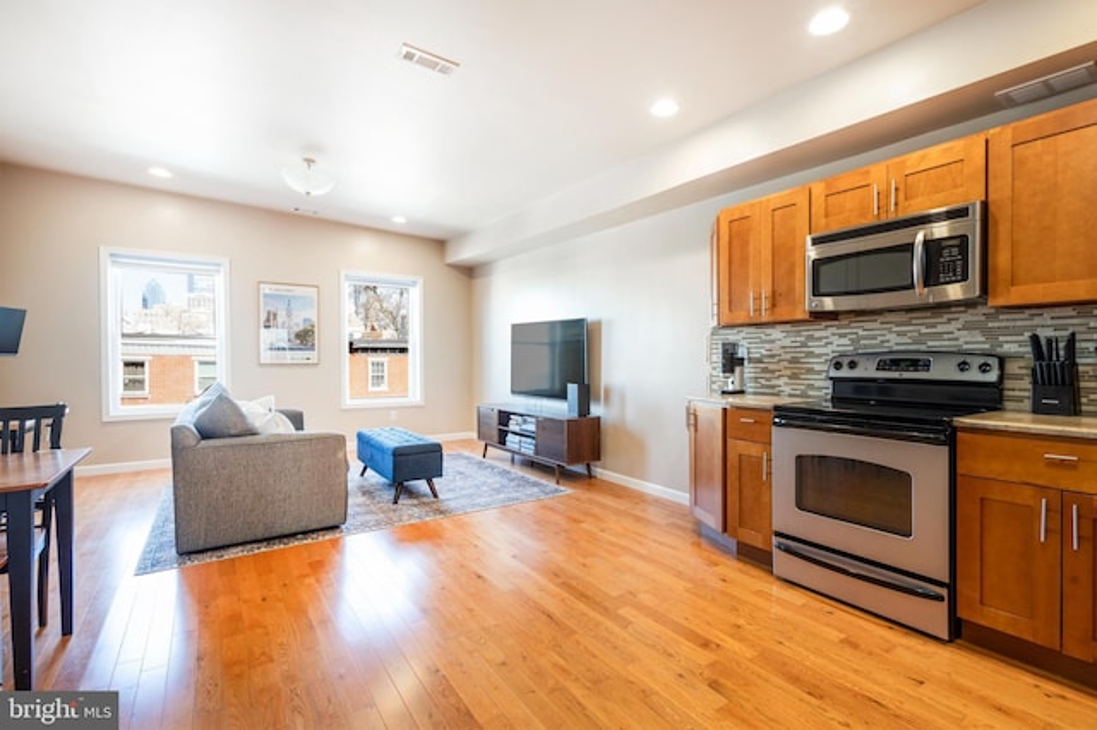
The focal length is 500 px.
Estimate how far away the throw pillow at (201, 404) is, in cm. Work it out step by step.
Edge pixels: (174, 423), (225, 386)
Actual span ~ 43.5 cm
Span in the image = sqrt((225 - 174)**2 + (423 - 386)**2) = 63 px
Distance from the camera = focal length * actual span / span in the image = 500 * 43.5 / 63 = 345.2 cm
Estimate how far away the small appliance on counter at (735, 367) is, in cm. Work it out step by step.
Edge pixels: (733, 342), (733, 394)
Actual span ~ 38.8 cm
Span in the image = 394 - 342 = 52 px
Distance from the camera = focal length * actual span / span in the image = 500 * 38.8 / 52 = 373.1 cm
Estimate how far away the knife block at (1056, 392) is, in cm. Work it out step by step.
Edge pixels: (1055, 362), (1055, 415)
Actual span ~ 23.4 cm
Span in the image = 415 - 362 = 53 px
Distance from the camera = focal length * actual span / span in the image = 500 * 23.4 / 53 = 220.8 cm
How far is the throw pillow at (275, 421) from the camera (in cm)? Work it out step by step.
Edge pixels: (249, 415), (296, 432)
Actual span ~ 34.2 cm
Span in the image = sqrt((296 - 249)**2 + (432 - 415)**2) = 50 px
Distance from the camera = focal length * actual span / span in the image = 500 * 34.2 / 50 = 342.0 cm
